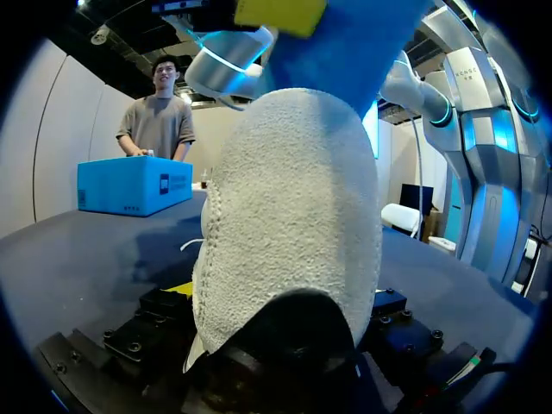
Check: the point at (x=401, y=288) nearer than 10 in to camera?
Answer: Yes.
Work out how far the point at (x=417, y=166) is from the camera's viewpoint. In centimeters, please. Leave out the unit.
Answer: 222.7
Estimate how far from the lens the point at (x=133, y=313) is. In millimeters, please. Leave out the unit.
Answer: 91
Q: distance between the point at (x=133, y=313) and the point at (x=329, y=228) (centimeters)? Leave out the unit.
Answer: 14.8
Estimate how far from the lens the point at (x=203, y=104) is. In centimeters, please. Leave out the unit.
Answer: 428.1
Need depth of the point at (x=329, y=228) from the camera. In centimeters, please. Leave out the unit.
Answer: 5.4
